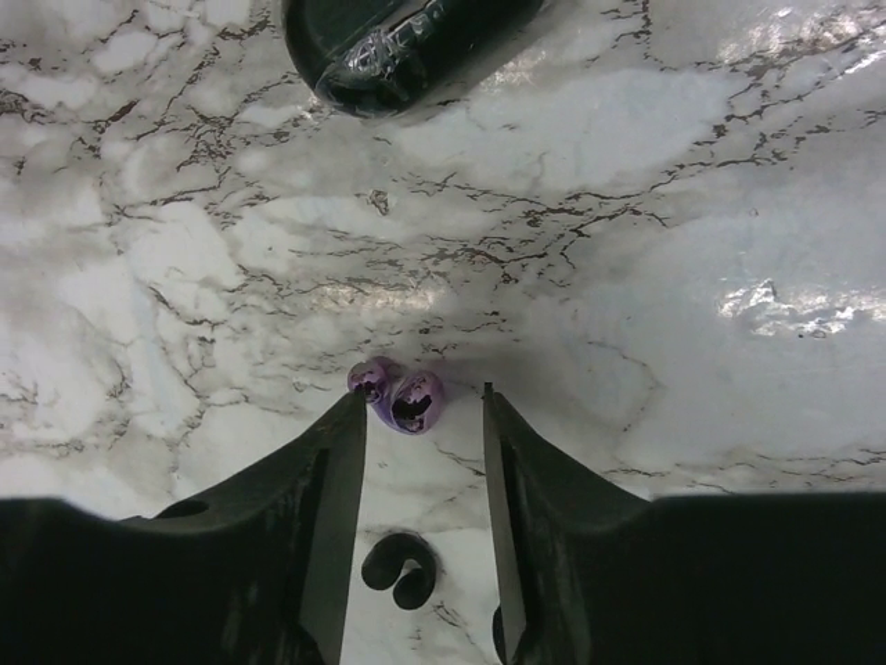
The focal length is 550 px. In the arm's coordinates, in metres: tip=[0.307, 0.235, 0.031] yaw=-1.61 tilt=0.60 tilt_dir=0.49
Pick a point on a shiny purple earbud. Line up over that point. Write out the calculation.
Shiny purple earbud: pixel (413, 408)
Going straight down, the gripper lands at: (436, 392)
Error right in the image ≈ -0.006 m
Error up in the image ≈ -0.004 m
Image right, in the arm's axes = (cos(yaw), sin(yaw)) = (cos(-1.61), sin(-1.61)) = (-0.039, -0.999)
Image up, in the arm's axes = (-sin(yaw), cos(yaw)) = (0.999, -0.039)
Move = error right × image right + error up × image up = -0.006 × (-0.039, -0.999) + (-0.004) × (0.999, -0.039) = (-0.004, 0.006) m
Target = tip + move = (0.307, 0.235) + (-0.004, 0.006) = (0.303, 0.241) m
Distance to move = √((-0.004)² + 0.006²) = 0.007 m
Lined up to begin with (within 0.02 m)? 0.007 < 0.02, so yes
